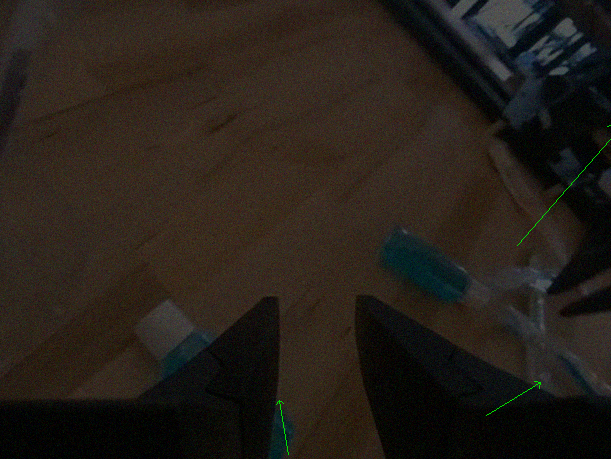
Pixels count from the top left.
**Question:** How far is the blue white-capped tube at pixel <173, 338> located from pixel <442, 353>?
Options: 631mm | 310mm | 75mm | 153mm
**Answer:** 153mm

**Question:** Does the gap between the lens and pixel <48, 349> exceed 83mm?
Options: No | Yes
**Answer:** Yes

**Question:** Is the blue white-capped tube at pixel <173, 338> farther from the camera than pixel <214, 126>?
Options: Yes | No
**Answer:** No

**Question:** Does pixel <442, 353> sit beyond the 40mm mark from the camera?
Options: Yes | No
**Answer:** Yes

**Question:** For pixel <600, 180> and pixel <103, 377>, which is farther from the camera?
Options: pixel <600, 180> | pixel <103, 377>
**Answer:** pixel <600, 180>

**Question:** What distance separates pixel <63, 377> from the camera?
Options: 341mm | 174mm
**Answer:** 174mm

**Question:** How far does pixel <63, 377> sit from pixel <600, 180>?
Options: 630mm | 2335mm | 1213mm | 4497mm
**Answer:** 630mm

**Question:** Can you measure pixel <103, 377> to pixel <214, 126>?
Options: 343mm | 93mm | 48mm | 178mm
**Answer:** 178mm

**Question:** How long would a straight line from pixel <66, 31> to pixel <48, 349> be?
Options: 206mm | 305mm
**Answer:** 206mm

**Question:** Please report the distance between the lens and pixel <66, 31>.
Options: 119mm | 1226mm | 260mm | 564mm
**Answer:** 260mm

